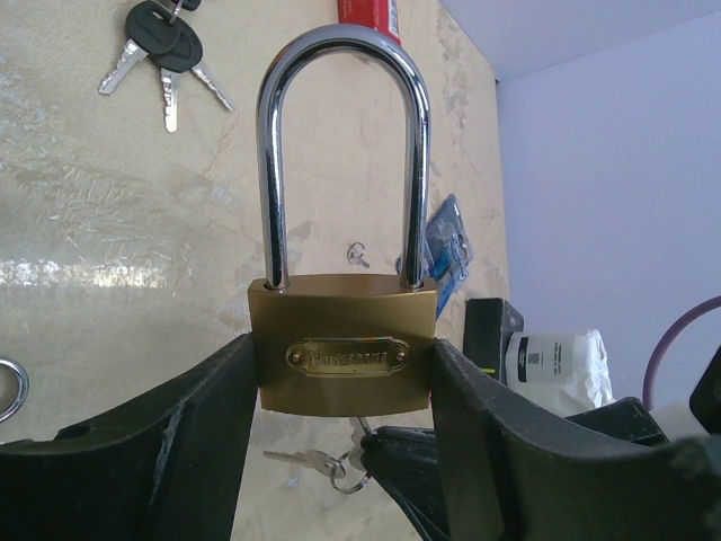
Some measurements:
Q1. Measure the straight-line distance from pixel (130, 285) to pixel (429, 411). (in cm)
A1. About 36.5 cm

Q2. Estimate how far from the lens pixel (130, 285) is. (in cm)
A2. About 23.7 cm

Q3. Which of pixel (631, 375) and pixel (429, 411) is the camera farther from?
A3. Pixel (631, 375)

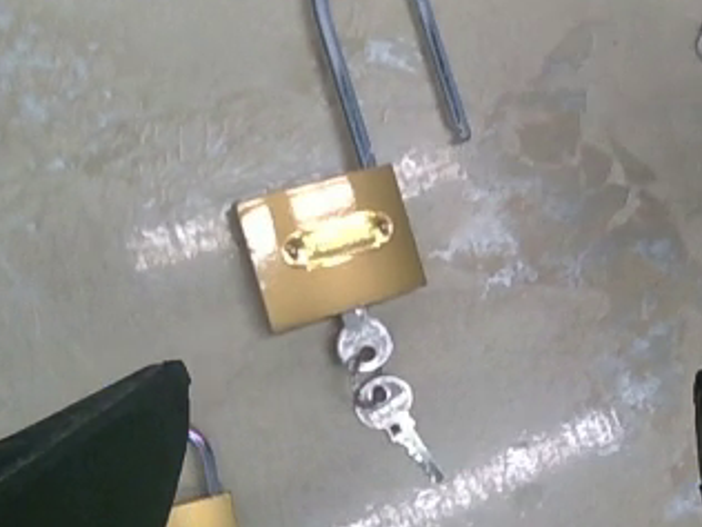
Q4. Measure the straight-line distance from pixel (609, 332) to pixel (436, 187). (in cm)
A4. About 9.0 cm

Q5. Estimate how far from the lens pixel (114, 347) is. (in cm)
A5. About 29.0 cm

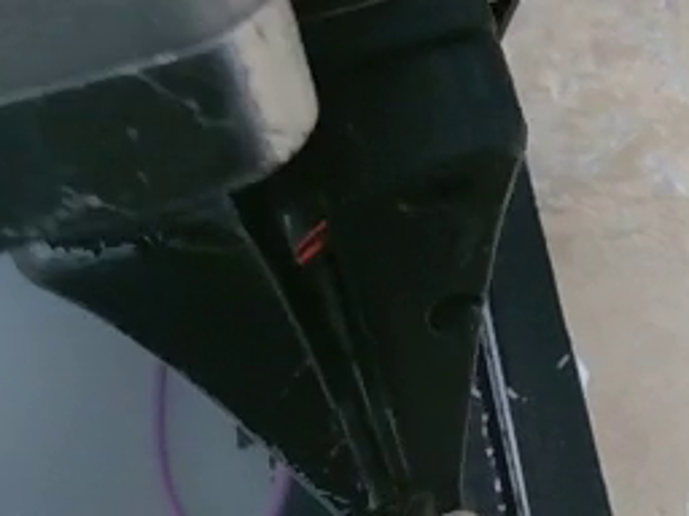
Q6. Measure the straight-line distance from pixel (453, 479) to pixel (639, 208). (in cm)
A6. About 26.9 cm

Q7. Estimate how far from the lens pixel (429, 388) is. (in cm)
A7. About 15.2 cm

